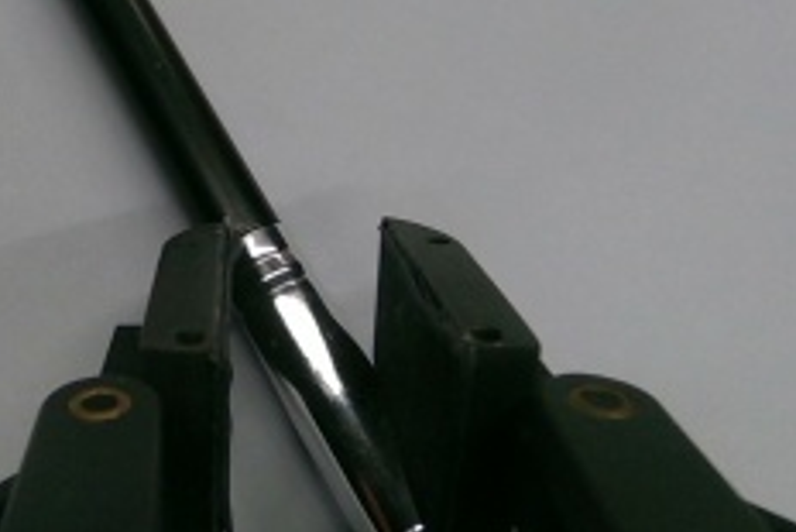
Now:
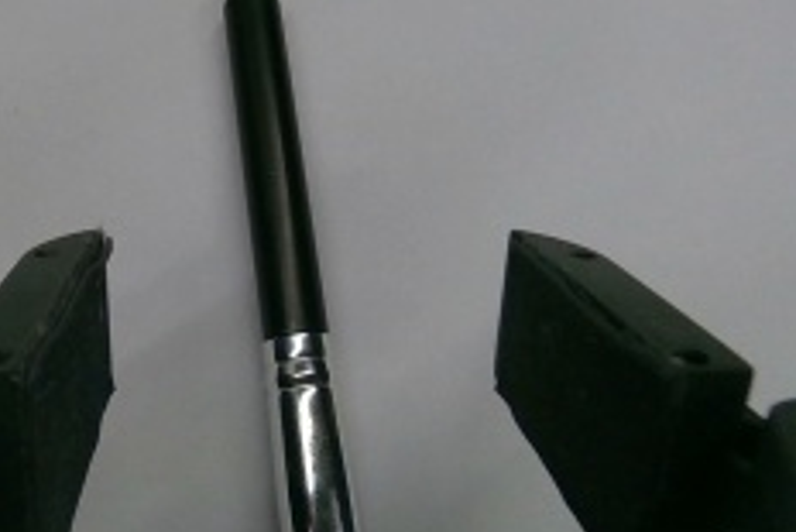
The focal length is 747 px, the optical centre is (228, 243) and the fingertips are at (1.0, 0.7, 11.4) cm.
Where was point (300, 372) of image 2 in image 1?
[274, 271]
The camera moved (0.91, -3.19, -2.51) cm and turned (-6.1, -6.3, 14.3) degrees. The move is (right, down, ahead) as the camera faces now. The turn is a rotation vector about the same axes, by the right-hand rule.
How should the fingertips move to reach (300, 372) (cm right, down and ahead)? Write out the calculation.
Match in image 1: (274, 271)
Lens distortion: small
Corrected for the turn = (274, 271) rotated by (6.1, 6.3, -14.3) degrees = (352, 169)
Disparity in y = 169 - 372 = -203 px
Pixels from centre = 169 - 243 = -74 px
Depth = (focal length * move down - pixels from centre * move ahead) / disparity = (747 * (-3.19) - (-74) * (-2.51)) / (-203) = (-2382.93 - 185.74) / (-203) = -2568.67 / (-203) = 12.7 cm
Right of the camera = (x - centre x) * depth / focal length = (300 - 228) * 12.7 / 747 = 1.2 cm
Down from the camera = (y - centre y) * depth / focal length = (372 - 243) * 12.7 / 747 = 2.2 cm
Offset = (right, down, depth) - fingertips = (1.2, 2.2, 12.7) - (1.0, 0.7, 11.4) = (0.2, 1.5, 1.3) cm
Would closing now pinch that exact spot? maybe
